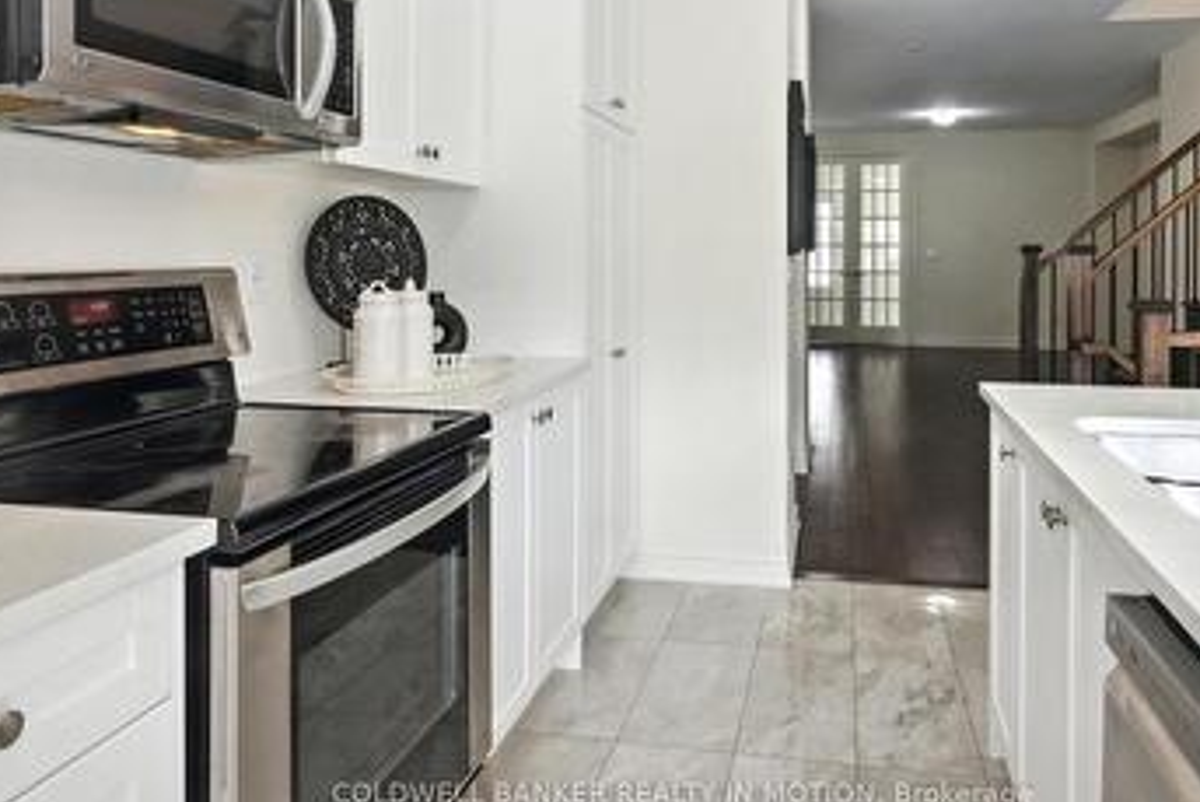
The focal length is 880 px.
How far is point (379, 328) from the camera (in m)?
2.014
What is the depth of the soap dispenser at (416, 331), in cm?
206.6
